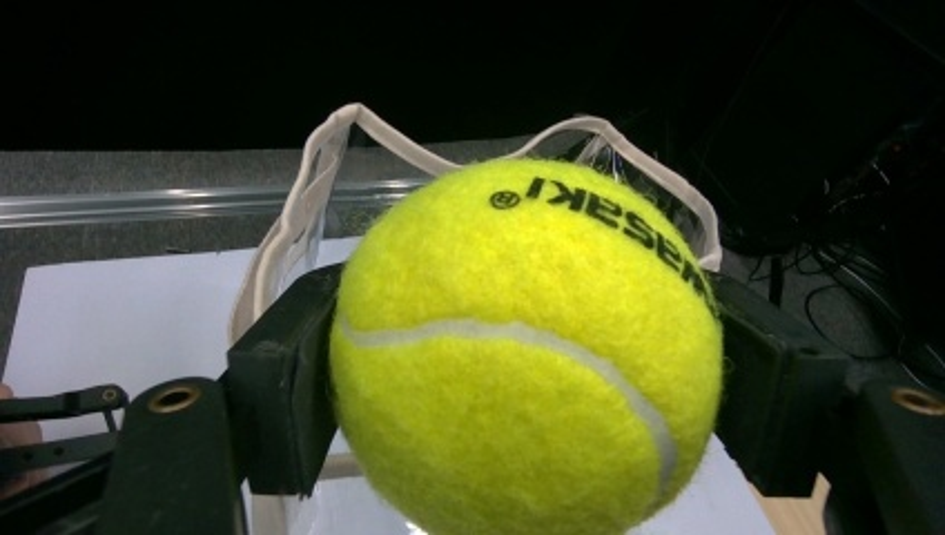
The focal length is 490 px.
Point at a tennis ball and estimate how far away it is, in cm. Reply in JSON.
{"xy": [527, 357], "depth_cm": 6.0}
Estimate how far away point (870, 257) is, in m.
1.660
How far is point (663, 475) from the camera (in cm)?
6.6
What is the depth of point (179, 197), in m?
1.218
